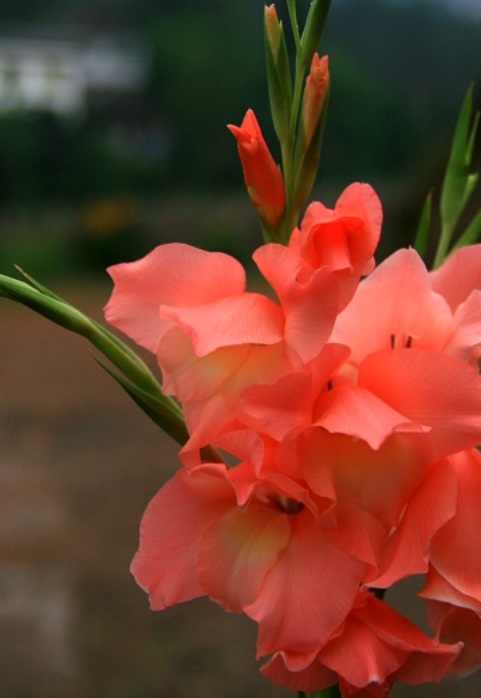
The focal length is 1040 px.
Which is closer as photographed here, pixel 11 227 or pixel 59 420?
pixel 59 420

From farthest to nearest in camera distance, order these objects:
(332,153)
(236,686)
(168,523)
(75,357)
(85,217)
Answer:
(85,217), (332,153), (75,357), (236,686), (168,523)

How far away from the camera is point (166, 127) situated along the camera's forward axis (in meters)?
8.60

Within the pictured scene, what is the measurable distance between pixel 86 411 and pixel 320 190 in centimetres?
230

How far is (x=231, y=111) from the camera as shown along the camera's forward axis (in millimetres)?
8472

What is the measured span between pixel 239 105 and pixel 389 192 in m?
2.93

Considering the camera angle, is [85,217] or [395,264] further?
[85,217]

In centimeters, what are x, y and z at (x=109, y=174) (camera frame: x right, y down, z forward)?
(-104, -138, 816)

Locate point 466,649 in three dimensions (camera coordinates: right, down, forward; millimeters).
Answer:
(77, 102, 365)

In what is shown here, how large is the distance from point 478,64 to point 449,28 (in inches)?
12.3

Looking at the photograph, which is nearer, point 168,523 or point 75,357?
point 168,523

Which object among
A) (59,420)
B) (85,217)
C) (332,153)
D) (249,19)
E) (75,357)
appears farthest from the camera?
(249,19)

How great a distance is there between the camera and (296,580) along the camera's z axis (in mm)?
335

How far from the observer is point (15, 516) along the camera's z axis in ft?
10.0

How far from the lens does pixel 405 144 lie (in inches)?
243

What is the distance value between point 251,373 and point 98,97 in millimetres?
9067

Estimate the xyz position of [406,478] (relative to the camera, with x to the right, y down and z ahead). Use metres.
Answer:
(0.05, 0.04, 0.33)

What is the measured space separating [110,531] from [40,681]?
0.79m

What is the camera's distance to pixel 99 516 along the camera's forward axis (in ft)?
10.1

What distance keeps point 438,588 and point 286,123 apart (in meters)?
0.16

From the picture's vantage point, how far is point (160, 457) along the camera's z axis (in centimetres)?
354

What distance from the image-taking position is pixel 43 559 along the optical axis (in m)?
2.78

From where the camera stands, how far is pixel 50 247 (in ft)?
22.5
